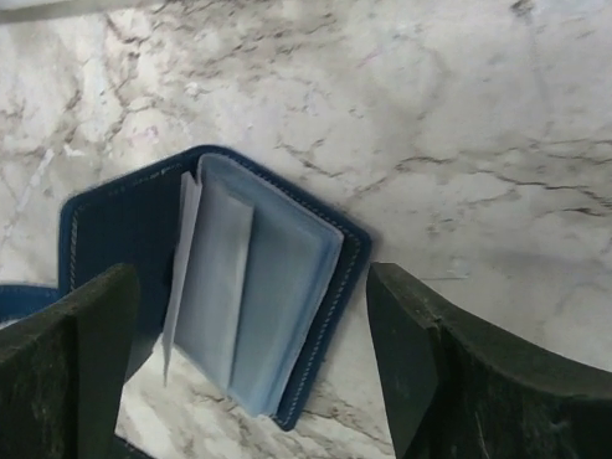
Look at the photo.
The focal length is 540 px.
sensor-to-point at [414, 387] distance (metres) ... 0.107
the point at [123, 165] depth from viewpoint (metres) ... 0.263
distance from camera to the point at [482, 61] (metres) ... 0.163
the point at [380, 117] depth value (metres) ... 0.185
